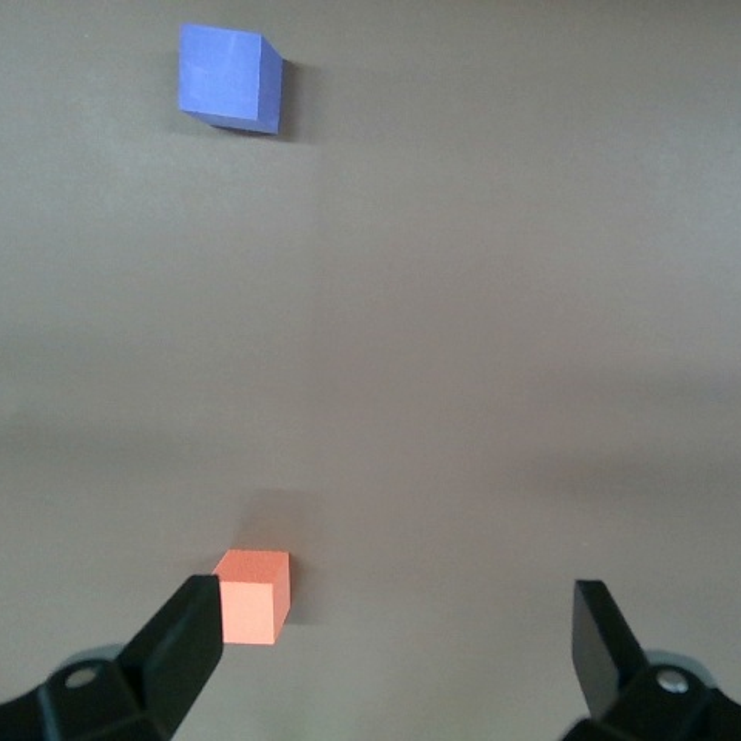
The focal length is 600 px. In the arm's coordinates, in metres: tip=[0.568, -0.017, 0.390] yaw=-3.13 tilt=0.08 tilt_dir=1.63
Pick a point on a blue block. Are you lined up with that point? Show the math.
Blue block: at (230, 73)
Going straight down, the gripper lands at: (424, 354)
Gap right in the image ≈ -0.140 m
Gap up in the image ≈ 0.224 m
Image right, in the arm's axes = (cos(yaw), sin(yaw)) = (cos(-3.13), sin(-3.13)) = (-1.000, -0.012)
Image up, in the arm's axes = (-sin(yaw), cos(yaw)) = (0.012, -1.000)
Move = gap right * image right + gap up * image up = -0.140 * (-1.000, -0.012) + 0.224 * (0.012, -1.000) = (0.143, -0.222) m
New position = tip + move = (0.568, -0.017) + (0.143, -0.222) = (0.711, -0.239) m
Distance to move = sqrt(0.143^2 + (-0.222)^2) = 0.264 m
Lined up (within 0.02 m)? 0.264 >= 0.02, so no
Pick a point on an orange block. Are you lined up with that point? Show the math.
Orange block: at (255, 578)
Going straight down, the gripper lands at: (424, 354)
Gap right in the image ≈ -0.157 m
Gap up in the image ≈ -0.201 m
Image right, in the arm's axes = (cos(yaw), sin(yaw)) = (cos(-3.13), sin(-3.13)) = (-1.000, -0.012)
Image up, in the arm's axes = (-sin(yaw), cos(yaw)) = (0.012, -1.000)
Move = gap right * image right + gap up * image up = -0.157 * (-1.000, -0.012) + (-0.201) * (0.012, -1.000) = (0.155, 0.203) m
New position = tip + move = (0.568, -0.017) + (0.155, 0.203) = (0.723, 0.186) m
Distance to move = sqrt(0.155^2 + 0.203^2) = 0.255 m
Lined up (within 0.02 m)? 0.255 >= 0.02, so no
